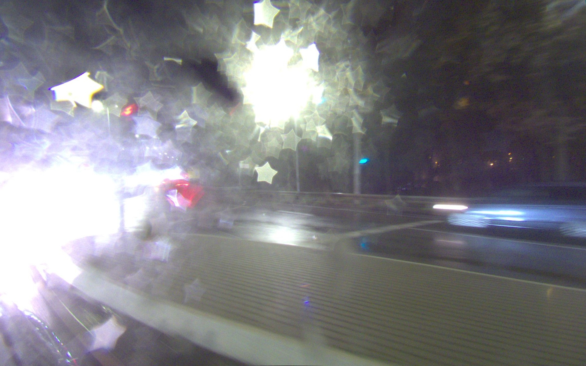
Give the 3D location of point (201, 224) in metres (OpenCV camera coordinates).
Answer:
(-3.01, 1.45, 10.59)

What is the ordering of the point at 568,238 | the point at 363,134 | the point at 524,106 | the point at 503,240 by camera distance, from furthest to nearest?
the point at 363,134 → the point at 524,106 → the point at 503,240 → the point at 568,238

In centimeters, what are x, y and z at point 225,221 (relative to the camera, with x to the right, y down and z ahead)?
(-234, 143, 1133)

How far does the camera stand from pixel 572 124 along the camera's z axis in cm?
1196

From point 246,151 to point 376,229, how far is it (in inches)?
1231

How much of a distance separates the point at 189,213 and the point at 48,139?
56.4 feet

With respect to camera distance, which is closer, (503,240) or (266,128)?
(503,240)

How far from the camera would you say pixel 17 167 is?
50.8 metres

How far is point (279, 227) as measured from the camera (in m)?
9.60

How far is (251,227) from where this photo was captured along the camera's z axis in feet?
31.6

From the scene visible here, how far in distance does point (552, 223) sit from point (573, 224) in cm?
38

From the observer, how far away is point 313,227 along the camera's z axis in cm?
964

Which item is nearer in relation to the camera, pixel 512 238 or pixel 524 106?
pixel 512 238

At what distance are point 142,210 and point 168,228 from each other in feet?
25.6

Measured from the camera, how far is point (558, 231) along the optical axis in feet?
25.2

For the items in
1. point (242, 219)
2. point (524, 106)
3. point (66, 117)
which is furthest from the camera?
point (66, 117)

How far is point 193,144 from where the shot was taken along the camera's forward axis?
176 feet

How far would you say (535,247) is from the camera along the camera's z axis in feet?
20.8

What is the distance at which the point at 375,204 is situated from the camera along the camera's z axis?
15180mm

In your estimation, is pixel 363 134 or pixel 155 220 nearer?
pixel 155 220

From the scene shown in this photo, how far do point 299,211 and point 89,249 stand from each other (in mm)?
20049

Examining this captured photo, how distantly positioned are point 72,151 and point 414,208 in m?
25.8

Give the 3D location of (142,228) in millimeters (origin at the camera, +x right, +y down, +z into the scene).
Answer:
(-4798, 1501, 9995)
